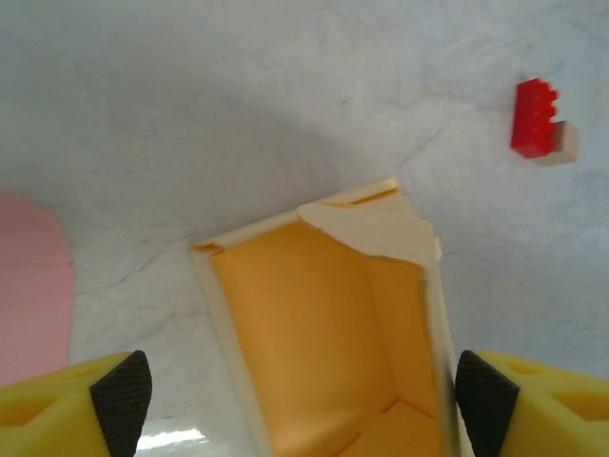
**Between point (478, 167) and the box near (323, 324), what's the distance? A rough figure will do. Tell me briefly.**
Roughly 8 in.

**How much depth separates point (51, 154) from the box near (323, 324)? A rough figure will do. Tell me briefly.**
The box near (323, 324) is 3 in farther back.

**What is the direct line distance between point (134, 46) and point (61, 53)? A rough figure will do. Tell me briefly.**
Close to 1 in.

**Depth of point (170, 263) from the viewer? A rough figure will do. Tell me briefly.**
Maybe 7 in.

